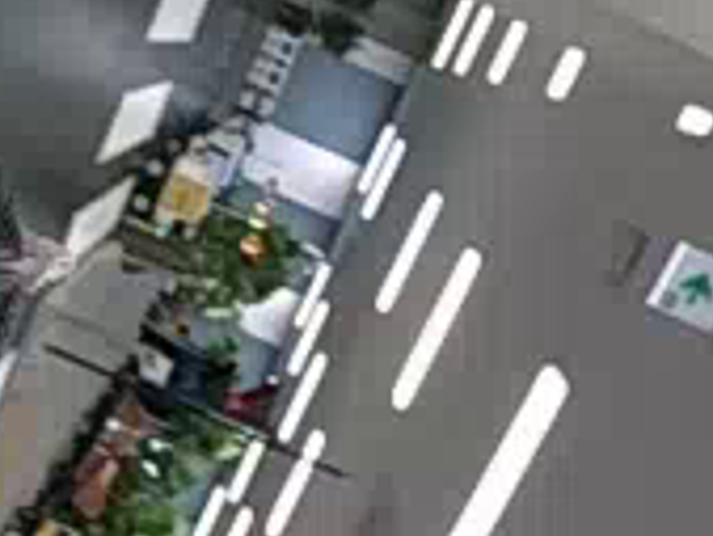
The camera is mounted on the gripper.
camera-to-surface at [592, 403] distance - 3.7 meters
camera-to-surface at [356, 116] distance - 14.5 meters
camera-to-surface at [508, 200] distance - 6.3 meters
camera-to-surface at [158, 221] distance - 8.7 meters
